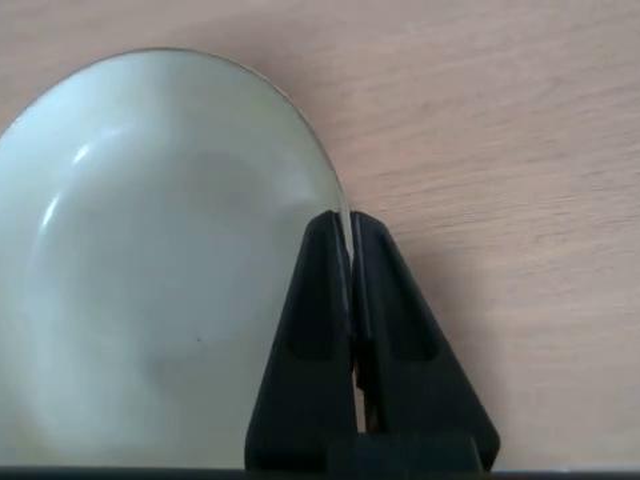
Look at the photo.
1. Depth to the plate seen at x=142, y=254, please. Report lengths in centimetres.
15.8
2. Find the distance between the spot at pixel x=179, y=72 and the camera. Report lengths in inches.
5.8
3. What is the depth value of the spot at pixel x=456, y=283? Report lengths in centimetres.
12.9
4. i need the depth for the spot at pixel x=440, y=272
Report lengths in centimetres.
13.1
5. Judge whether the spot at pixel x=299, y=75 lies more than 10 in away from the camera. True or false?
False.
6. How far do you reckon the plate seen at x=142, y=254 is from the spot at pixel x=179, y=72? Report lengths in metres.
0.065
